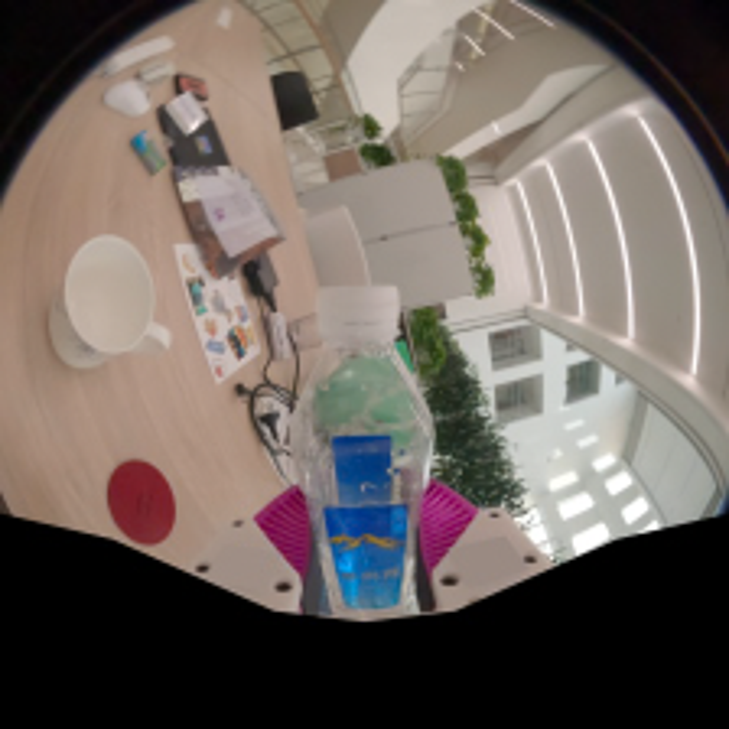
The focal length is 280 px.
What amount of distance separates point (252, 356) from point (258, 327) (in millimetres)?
70

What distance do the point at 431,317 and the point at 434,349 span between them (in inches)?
13.68

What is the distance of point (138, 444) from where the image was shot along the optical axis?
8.00 inches

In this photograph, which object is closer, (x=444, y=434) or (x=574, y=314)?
(x=444, y=434)

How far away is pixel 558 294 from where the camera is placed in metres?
5.824

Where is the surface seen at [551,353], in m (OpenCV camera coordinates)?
(4.554, -0.235, 5.905)

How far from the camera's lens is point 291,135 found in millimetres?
2596

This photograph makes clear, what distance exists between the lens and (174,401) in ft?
0.886

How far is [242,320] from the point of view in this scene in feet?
1.482

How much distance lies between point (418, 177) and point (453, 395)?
2937 millimetres

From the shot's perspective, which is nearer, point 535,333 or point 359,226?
point 359,226

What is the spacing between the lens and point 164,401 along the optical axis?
10.05 inches

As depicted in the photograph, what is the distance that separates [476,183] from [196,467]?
7.996 metres

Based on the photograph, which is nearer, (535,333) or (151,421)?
(151,421)

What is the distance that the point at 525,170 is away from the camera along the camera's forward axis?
4920 mm

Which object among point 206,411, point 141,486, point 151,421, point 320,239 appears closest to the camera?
point 141,486

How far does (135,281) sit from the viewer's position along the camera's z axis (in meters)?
0.150

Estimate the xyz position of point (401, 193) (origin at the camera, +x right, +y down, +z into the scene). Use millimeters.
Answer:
(358, -1694, 2475)

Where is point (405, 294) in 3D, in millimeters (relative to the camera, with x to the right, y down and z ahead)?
(394, -690, 2807)

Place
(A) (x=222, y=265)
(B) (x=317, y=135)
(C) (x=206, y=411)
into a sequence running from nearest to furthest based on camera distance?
(C) (x=206, y=411) < (A) (x=222, y=265) < (B) (x=317, y=135)

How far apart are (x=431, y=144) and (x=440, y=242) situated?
448.2 centimetres

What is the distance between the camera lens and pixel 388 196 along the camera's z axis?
8.179ft

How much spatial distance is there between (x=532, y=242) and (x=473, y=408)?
541.6 centimetres
